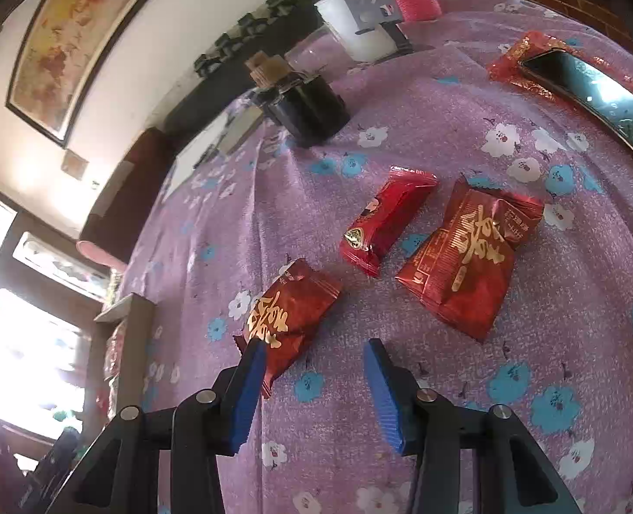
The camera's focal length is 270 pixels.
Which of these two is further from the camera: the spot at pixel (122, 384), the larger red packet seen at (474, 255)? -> the spot at pixel (122, 384)
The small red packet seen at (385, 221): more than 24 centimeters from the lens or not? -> no
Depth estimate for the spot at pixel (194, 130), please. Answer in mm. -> 1364 millimeters
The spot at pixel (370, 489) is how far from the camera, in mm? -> 87 millimeters
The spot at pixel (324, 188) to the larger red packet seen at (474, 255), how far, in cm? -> 12.8 centimeters
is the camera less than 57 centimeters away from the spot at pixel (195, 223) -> yes
